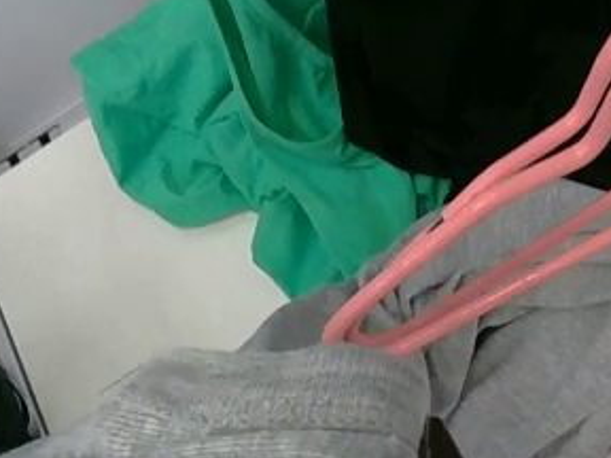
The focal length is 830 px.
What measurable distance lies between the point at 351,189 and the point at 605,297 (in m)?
0.159

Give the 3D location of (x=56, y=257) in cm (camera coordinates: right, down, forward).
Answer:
(-17.7, 2.2, 62.2)

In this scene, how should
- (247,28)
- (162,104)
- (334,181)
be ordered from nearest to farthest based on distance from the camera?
1. (247,28)
2. (334,181)
3. (162,104)

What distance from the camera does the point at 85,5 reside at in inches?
26.87

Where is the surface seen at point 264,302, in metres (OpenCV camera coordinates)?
(-0.026, 0.048, 0.547)

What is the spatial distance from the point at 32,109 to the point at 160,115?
17.0 centimetres

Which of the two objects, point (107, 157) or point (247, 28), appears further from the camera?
point (107, 157)

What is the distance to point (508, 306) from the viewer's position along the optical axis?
1.367ft

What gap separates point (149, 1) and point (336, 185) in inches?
11.99

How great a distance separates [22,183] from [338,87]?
0.321 metres

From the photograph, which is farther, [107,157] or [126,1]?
[126,1]

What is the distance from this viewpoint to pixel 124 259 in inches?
23.63

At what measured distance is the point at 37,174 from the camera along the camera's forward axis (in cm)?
66.2

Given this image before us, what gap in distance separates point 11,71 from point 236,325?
29.9 cm

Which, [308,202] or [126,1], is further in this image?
[126,1]

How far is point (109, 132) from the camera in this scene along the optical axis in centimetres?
61.6

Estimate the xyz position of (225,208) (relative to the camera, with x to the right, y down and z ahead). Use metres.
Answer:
(-0.052, -0.012, 0.574)

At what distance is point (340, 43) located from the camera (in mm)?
416

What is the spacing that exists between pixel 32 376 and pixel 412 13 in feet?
1.188

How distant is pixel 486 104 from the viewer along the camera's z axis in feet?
1.471

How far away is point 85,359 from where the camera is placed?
1.889ft

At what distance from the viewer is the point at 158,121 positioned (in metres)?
0.617

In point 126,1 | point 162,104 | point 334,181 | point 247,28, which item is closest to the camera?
point 247,28
